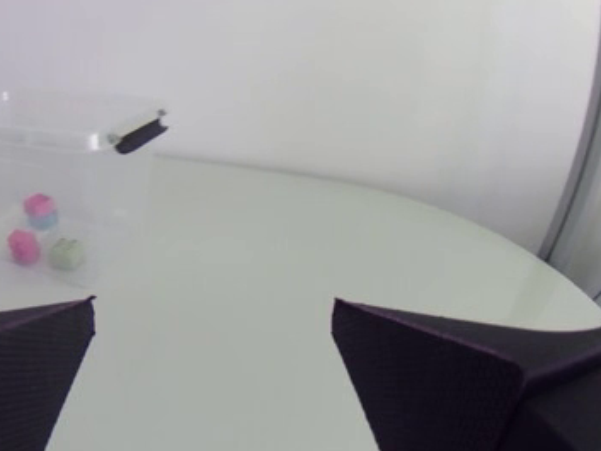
Operator: Which one is more distant from the lens: the container seen at (36, 179) or the spot at pixel (377, 254)?
Robot: spot at pixel (377, 254)
Operator: Which one is more distant from the lens: the spot at pixel (269, 5) or the spot at pixel (45, 269)?
Robot: spot at pixel (269, 5)
Operator: Which one is more distant from the lens: the spot at pixel (508, 285) or the spot at pixel (130, 300)?
Robot: spot at pixel (508, 285)
Operator: Which one is more distant from the lens: the spot at pixel (225, 327) or the spot at pixel (307, 60)?
Robot: spot at pixel (307, 60)
Operator: Estimate the real-world distance between the container seen at (36, 179) and the spot at pixel (130, 300). Report lengths in metres. Leave out the unit.
Robot: 0.157
Operator: How far off is the spot at pixel (269, 5) from the spot at pixel (377, 254)? Report lengths in metres. Leave out the unit.
Robot: 0.478
